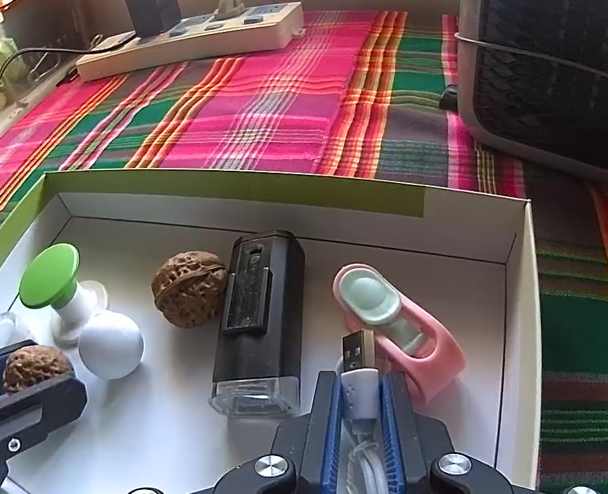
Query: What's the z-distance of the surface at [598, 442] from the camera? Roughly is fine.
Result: Roughly 10 centimetres from the viewpoint.
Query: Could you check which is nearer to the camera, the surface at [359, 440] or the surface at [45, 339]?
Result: I'd say the surface at [359, 440].
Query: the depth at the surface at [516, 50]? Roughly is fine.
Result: 15 centimetres, roughly.
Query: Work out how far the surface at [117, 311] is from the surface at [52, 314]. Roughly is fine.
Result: It's about 4 centimetres.
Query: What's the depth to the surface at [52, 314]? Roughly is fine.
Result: 18 centimetres or so.
